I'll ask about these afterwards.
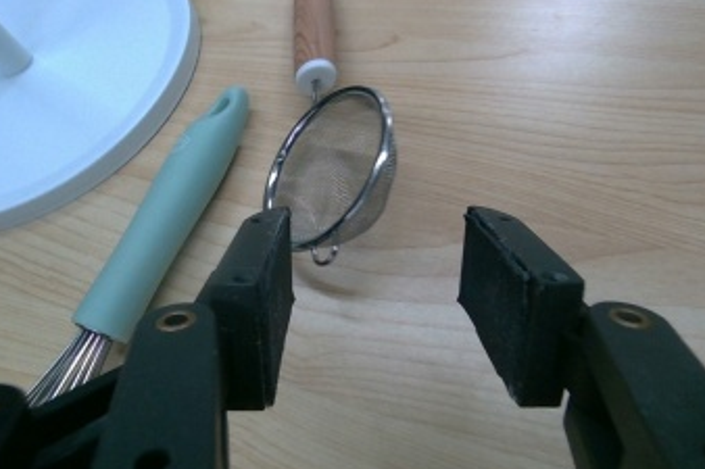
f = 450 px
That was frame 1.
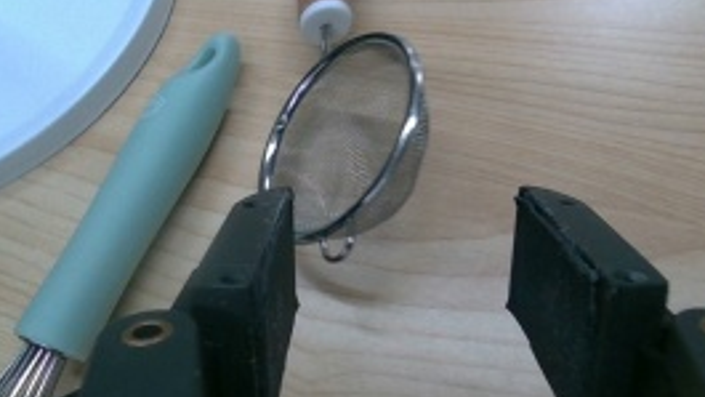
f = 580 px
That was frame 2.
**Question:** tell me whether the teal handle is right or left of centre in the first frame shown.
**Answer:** Left.

